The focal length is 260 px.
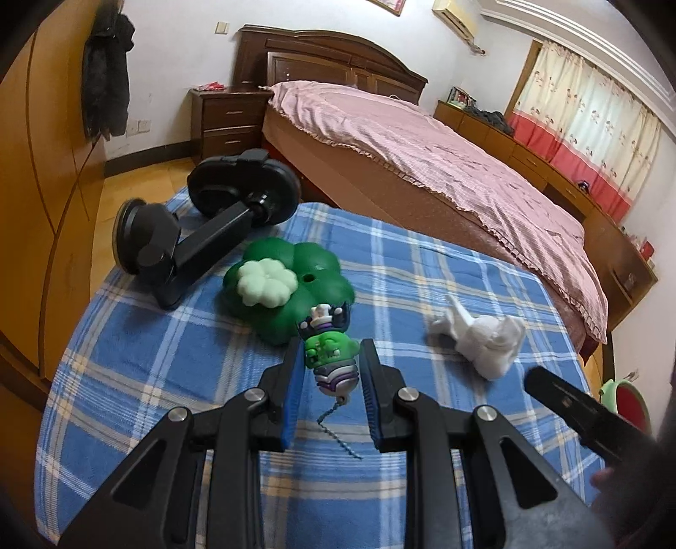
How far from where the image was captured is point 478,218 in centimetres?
69.7

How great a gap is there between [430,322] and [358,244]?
108 mm

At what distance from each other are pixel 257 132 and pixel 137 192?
81.7cm

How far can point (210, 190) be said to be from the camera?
20.5 cm

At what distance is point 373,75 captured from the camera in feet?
5.835

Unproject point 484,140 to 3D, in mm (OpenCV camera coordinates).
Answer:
(1763, -1637, 2380)

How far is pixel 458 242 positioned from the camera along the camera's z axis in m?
0.745

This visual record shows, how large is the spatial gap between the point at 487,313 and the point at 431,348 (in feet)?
0.335

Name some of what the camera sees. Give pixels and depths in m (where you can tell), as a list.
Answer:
- blue plaid cloth (126, 359): 0.126 m
- curtains (592, 123)
- green figurine keychain (327, 352): 0.110 m

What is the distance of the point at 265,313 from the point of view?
0.156 meters

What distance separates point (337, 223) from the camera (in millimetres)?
286

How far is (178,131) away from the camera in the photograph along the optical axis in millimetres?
1288

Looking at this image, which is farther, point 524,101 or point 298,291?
point 524,101

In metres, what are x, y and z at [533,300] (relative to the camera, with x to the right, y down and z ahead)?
(0.286, 0.031, 0.295)

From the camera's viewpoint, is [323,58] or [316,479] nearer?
[316,479]

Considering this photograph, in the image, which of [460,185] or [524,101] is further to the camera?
[524,101]

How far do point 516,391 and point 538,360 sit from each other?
6.8cm

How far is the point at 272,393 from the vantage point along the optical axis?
2.98 inches
